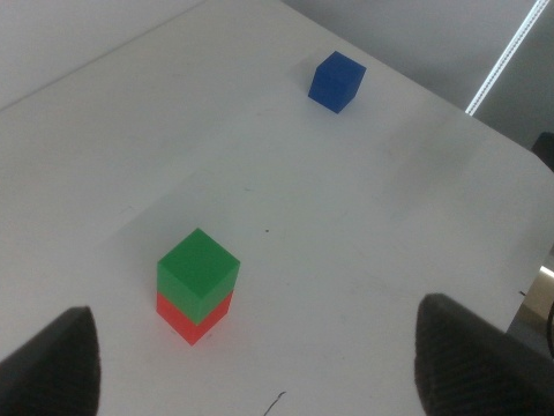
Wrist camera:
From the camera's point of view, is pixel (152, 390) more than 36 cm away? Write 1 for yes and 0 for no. 1
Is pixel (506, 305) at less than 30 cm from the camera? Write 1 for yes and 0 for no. 0
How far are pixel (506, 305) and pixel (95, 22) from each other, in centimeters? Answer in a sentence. Measured point to point, pixel (506, 305) and pixel (95, 22) are 58.9 cm apart.
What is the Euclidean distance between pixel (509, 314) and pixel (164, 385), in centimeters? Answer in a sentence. A straight line from pixel (509, 314) to pixel (164, 385) would be 37.4 cm long.
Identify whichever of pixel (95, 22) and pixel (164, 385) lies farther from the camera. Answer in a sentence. Of pixel (95, 22) and pixel (164, 385), the more remote from the camera is pixel (95, 22).
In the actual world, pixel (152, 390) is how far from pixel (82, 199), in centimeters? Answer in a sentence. distance from pixel (152, 390) to pixel (82, 199) is roughly 24.9 cm
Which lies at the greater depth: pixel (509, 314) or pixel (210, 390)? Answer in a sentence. Comparing how far pixel (509, 314) and pixel (210, 390) are from the camera, the farther is pixel (509, 314).
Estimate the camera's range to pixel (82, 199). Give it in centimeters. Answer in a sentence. The distance from the camera to pixel (82, 199) is 60.3 cm.
